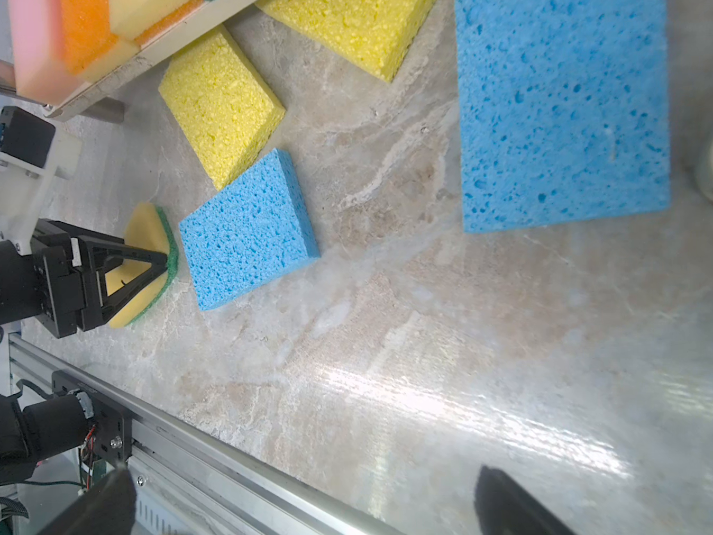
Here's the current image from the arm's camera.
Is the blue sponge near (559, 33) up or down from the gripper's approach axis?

up

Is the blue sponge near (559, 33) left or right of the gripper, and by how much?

right by 10.9 cm

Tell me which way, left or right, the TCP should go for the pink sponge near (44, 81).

left

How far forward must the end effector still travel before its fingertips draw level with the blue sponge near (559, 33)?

12.5 cm

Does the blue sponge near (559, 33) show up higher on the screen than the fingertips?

yes

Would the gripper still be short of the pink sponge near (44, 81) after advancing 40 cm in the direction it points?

no

